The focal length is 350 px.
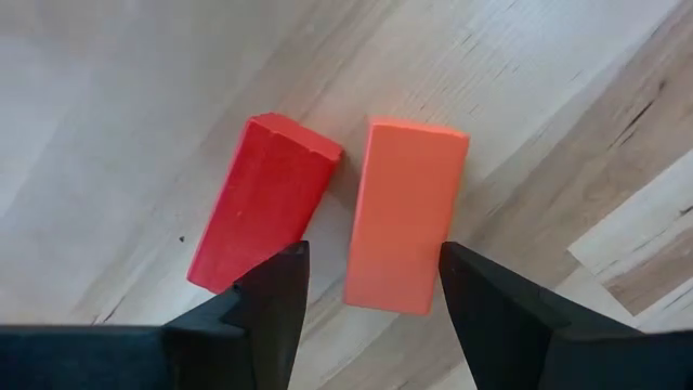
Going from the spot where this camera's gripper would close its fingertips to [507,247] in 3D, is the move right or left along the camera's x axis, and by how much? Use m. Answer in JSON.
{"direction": "right", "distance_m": 0.050}

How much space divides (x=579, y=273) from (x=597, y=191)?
33mm

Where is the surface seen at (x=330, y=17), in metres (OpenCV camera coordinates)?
(-0.006, -0.058, 0.113)

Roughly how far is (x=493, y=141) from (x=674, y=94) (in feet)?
0.195

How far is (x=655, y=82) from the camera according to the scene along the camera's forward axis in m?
0.114

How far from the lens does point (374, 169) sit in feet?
0.335

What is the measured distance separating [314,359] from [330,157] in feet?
0.309

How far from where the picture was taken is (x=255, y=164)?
0.101 m

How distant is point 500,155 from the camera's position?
0.401ft

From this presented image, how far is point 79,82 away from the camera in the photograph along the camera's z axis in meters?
0.123

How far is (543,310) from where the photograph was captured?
6.6cm

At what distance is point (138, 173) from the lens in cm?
13.2

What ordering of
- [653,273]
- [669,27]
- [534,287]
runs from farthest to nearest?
[653,273], [669,27], [534,287]

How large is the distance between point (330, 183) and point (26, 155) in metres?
0.117

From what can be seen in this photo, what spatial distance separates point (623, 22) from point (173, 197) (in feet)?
0.538

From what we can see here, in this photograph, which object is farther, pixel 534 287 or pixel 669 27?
pixel 669 27

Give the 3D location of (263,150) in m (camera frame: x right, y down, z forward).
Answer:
(-0.024, -0.014, 0.100)

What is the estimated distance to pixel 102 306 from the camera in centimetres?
14.7

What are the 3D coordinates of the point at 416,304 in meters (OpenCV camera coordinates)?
(0.022, 0.034, 0.112)

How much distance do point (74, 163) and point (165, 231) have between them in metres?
0.042

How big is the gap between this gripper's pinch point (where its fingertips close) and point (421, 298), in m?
0.019

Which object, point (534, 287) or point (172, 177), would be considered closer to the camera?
point (534, 287)

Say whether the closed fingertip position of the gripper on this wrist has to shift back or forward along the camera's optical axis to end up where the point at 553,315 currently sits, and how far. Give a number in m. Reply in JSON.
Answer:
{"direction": "back", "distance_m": 0.046}

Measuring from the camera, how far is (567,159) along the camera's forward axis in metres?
0.122

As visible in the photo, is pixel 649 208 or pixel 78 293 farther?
pixel 78 293

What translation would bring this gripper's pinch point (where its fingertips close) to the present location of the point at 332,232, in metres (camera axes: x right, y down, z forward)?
(-0.016, -0.006, 0.024)

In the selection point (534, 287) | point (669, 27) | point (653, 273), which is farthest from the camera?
point (653, 273)
